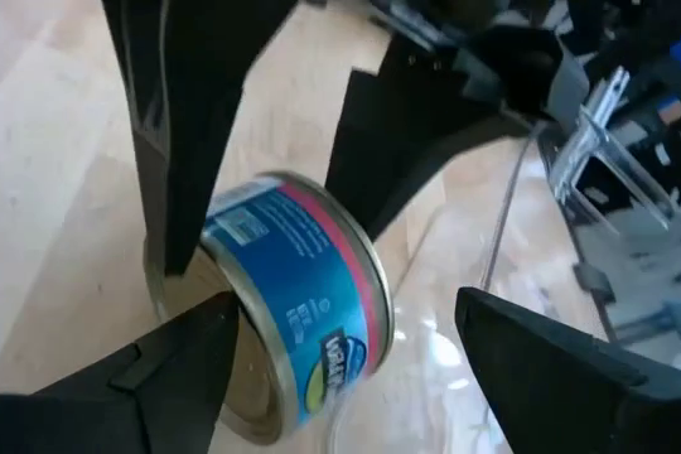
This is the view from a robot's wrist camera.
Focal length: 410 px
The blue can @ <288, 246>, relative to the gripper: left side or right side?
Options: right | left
left

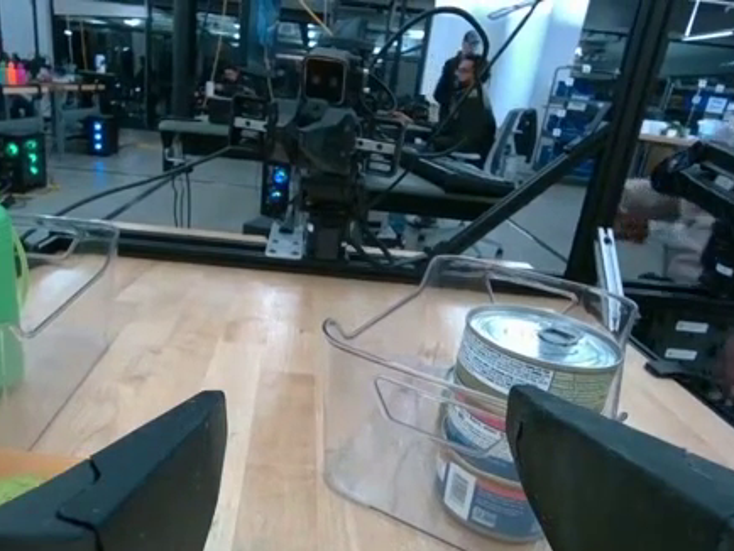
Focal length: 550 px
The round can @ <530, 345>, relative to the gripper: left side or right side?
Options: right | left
right

